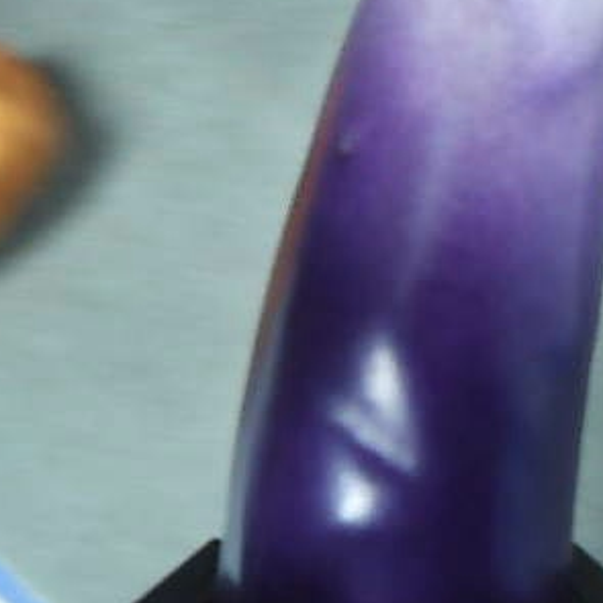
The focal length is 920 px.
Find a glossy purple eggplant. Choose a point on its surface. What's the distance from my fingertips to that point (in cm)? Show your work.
Where the fingertips would meet: at (383, 563), depth ≈ 12.3 cm
Glossy purple eggplant: at (422, 387), depth ≈ 8.0 cm
Forward = object depth − fingertip depth = 8.0 − 12.3 = -4.3 cm
Right of the fingertips ≈ 0.3 cm
Down from the fingertips ≈ -2.6 cm
Distance = √(forward² + right² + down²) = √((-4.3)² + 0.3² + (-2.6)²) = 5.0 cm
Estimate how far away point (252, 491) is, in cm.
8.4
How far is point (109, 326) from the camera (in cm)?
30.7
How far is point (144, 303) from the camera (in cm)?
30.8
